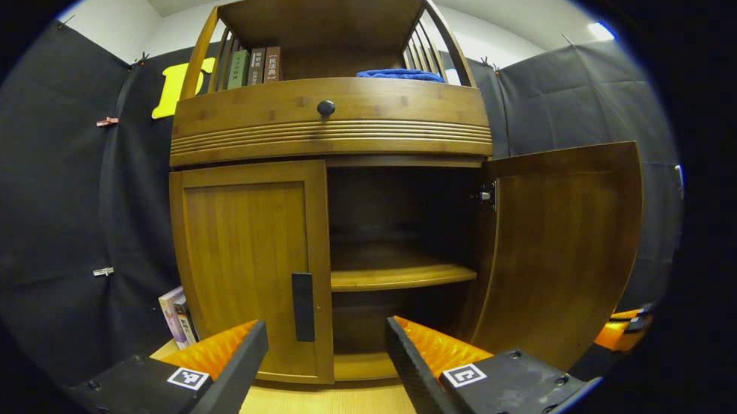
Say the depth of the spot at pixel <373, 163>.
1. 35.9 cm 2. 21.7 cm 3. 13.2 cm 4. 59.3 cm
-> 1
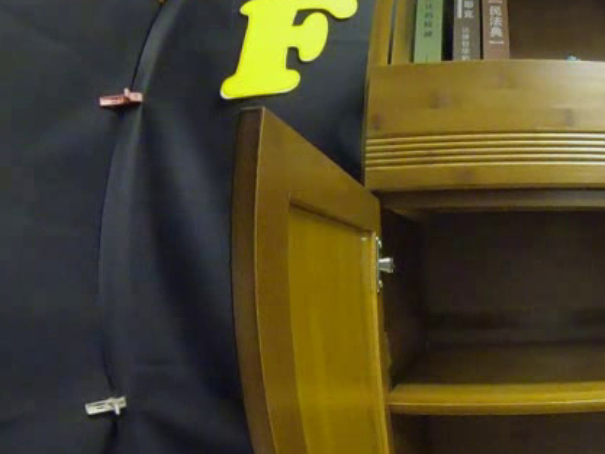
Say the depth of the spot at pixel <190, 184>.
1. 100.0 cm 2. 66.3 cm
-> 1
